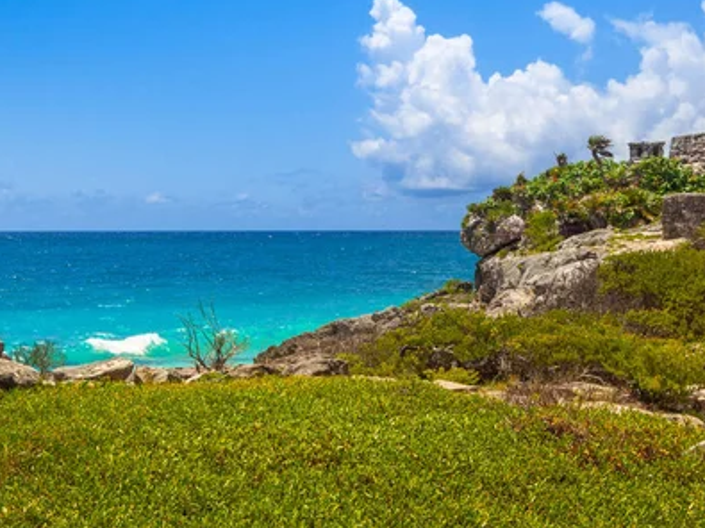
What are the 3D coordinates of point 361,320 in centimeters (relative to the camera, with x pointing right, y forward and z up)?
(39, 3420, -235)

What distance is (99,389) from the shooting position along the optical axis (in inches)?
443

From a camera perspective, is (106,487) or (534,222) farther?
(534,222)

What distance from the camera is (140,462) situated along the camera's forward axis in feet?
24.6

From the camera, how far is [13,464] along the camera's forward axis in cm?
769

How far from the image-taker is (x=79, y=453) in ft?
25.6

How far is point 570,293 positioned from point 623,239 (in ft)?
18.2

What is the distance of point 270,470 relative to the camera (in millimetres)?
7457

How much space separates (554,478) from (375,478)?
1703 millimetres

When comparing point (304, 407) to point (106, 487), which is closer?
point (106, 487)

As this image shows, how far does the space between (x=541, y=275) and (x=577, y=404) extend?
12.9 metres

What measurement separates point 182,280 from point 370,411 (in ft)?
236

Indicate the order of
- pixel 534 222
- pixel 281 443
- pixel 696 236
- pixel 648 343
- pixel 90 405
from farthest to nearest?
1. pixel 534 222
2. pixel 696 236
3. pixel 648 343
4. pixel 90 405
5. pixel 281 443

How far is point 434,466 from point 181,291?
62889 millimetres

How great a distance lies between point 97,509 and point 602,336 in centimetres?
969

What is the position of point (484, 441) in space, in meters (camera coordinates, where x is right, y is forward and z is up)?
(1.36, 8.39, -1.83)

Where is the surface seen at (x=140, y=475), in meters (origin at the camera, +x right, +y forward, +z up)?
(-1.84, 7.21, -1.83)

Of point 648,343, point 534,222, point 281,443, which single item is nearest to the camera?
point 281,443

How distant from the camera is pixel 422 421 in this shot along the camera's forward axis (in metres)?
9.02

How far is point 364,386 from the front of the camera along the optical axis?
35.9 feet

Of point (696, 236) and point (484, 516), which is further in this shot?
point (696, 236)

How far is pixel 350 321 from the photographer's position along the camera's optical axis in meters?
33.8

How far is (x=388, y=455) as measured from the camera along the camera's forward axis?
7.81 m
